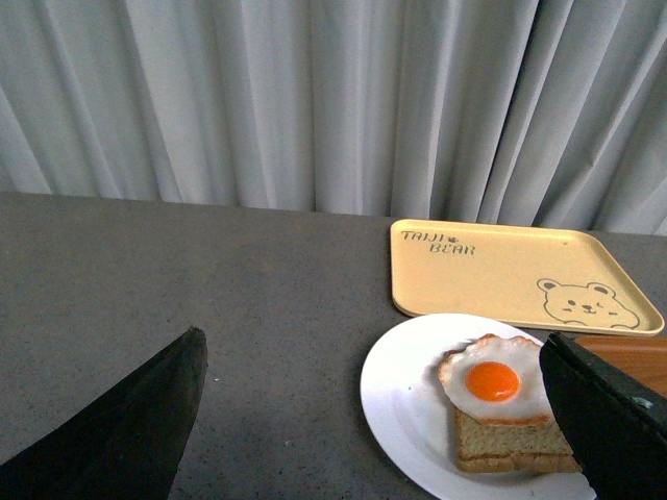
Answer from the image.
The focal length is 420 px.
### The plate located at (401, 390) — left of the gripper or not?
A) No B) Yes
A)

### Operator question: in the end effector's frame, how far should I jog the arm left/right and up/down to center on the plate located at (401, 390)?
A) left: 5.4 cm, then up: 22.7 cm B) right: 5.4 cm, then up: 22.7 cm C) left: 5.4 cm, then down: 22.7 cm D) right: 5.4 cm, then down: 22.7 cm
D)

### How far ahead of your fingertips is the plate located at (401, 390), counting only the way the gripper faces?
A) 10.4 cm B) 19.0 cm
B)

